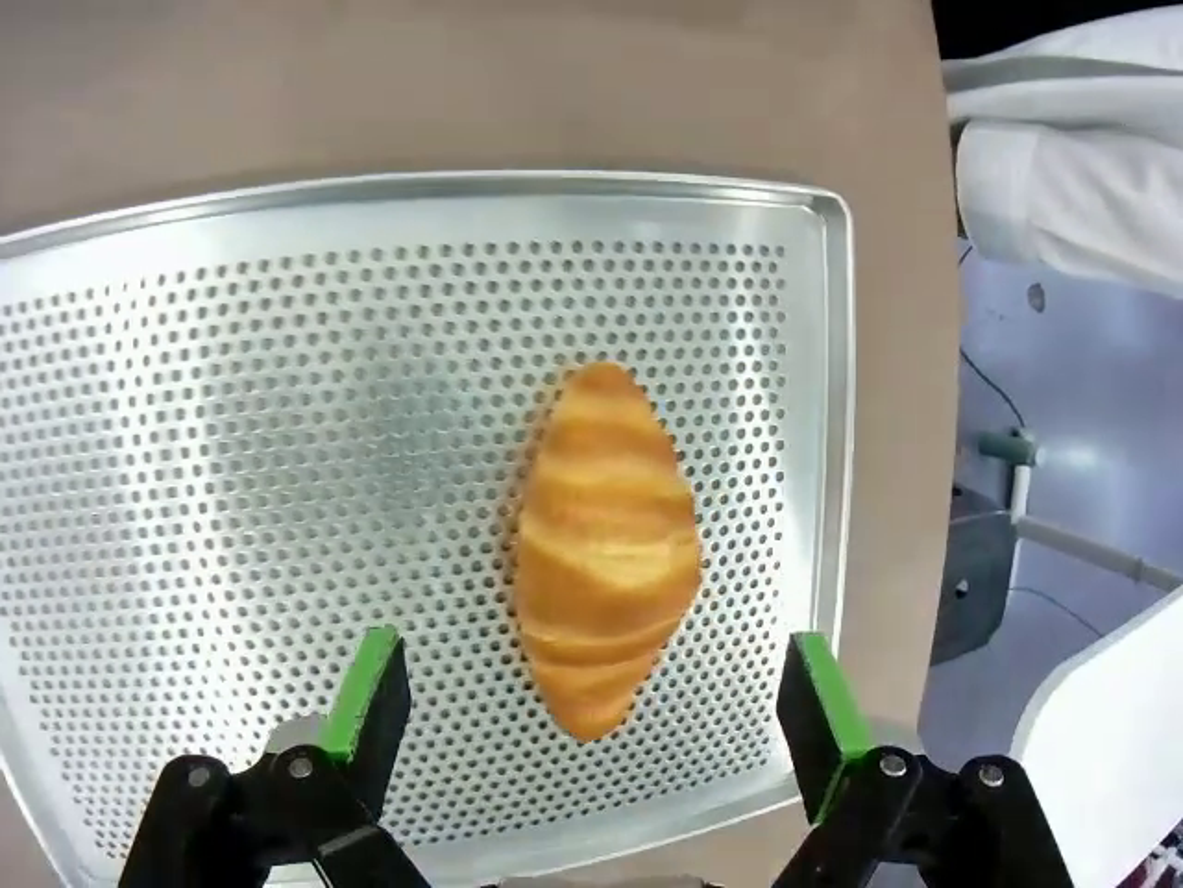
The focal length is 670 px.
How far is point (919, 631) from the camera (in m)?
0.338
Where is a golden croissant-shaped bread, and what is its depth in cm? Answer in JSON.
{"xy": [605, 578], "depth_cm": 21.7}
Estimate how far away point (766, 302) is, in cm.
27.1
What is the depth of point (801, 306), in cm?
27.7
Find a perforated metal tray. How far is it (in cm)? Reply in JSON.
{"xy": [272, 393], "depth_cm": 22.0}
